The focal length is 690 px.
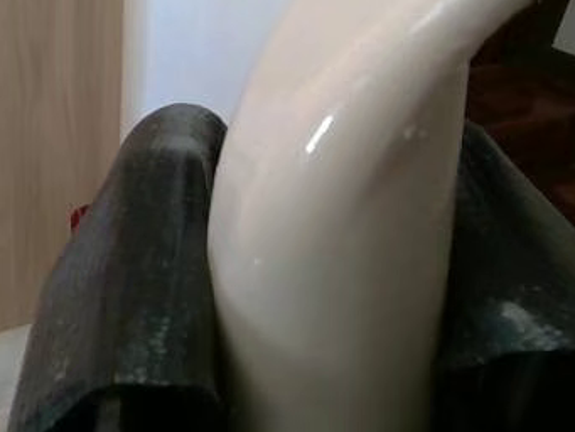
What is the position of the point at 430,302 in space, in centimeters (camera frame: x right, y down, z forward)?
(1.2, 0.7, 6.1)

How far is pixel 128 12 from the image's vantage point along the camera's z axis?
3.587 ft

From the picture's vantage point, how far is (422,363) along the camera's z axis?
63 mm

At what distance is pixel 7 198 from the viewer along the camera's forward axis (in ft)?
3.48

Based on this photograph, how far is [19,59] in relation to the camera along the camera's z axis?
95.5 centimetres

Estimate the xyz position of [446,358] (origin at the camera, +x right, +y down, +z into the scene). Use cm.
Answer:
(1.4, 1.2, 6.2)

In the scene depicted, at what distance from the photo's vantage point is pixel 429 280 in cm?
6.0

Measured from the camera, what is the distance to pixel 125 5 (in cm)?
104.6

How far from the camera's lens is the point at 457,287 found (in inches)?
2.55

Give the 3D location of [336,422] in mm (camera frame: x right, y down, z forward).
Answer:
(4, 18, 62)

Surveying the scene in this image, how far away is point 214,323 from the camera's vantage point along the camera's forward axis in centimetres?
6.1

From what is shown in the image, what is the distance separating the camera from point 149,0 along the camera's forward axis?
108.0 centimetres
